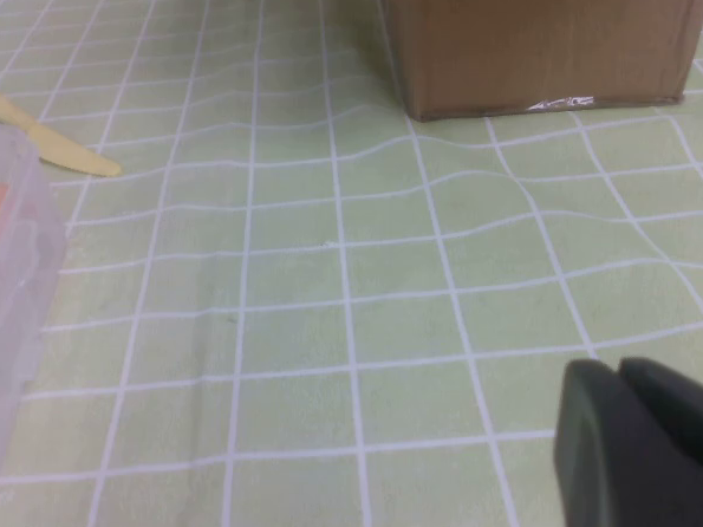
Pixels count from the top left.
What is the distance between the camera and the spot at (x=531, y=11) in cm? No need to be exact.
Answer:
39
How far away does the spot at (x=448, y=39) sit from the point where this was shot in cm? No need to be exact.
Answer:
40
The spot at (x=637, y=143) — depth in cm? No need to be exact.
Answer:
40
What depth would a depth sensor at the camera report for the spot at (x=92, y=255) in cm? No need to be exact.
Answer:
36
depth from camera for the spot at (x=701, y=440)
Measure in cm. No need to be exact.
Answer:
9
